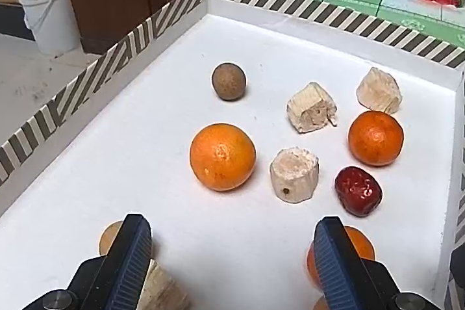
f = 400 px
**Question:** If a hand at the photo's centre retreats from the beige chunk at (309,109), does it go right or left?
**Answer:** Left

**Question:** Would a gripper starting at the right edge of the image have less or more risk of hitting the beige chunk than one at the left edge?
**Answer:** More

